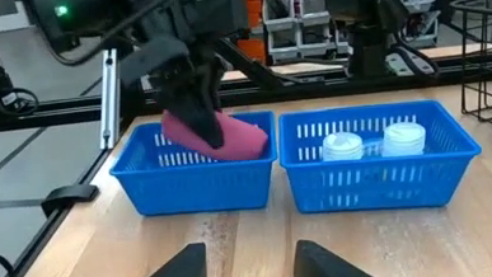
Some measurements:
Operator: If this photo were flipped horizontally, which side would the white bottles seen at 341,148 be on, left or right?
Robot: left
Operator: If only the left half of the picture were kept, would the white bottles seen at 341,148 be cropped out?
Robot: yes
